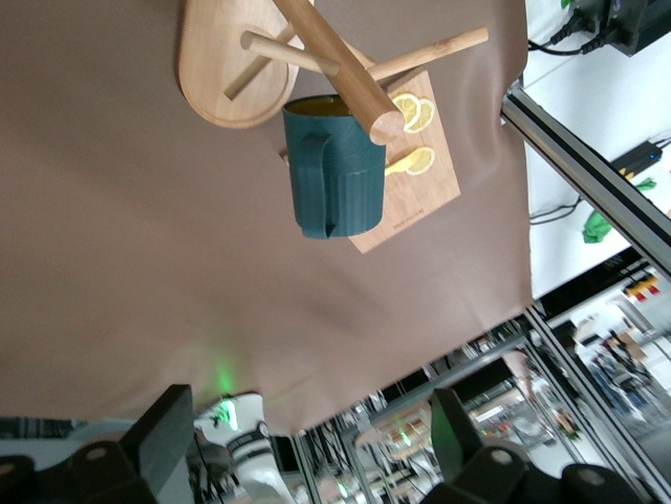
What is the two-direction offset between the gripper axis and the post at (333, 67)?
0.7 centimeters right, 17.7 centimeters up
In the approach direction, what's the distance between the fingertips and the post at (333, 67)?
11.8 centimeters
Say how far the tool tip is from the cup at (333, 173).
17.6 centimeters
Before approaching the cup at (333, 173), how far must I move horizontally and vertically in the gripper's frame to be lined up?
0.7 centimeters right, 11.0 centimeters up
